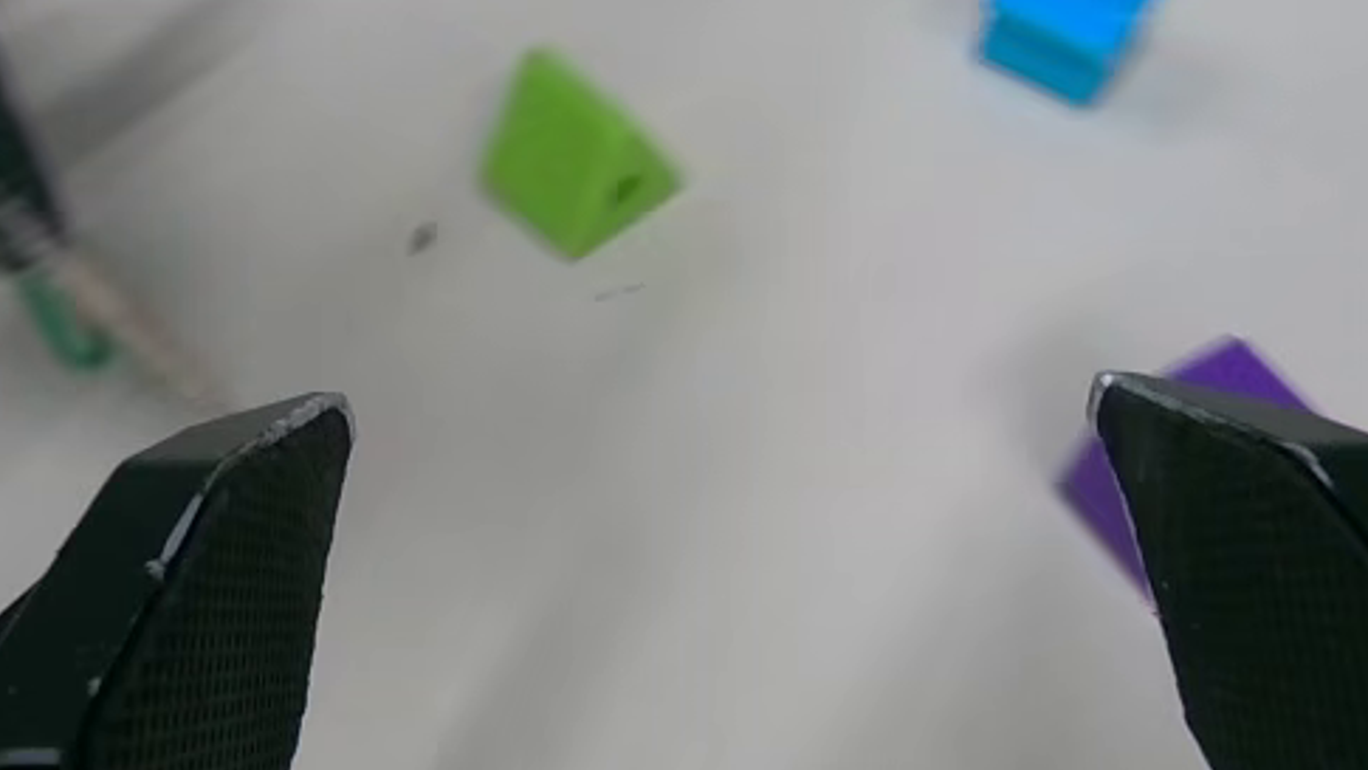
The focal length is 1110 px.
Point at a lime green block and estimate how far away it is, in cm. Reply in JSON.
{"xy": [576, 170], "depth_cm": 21.5}
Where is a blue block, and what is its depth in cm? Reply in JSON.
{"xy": [1073, 1], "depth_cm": 23.8}
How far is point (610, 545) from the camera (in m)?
0.182
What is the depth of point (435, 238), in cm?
22.3
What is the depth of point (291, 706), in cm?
8.5
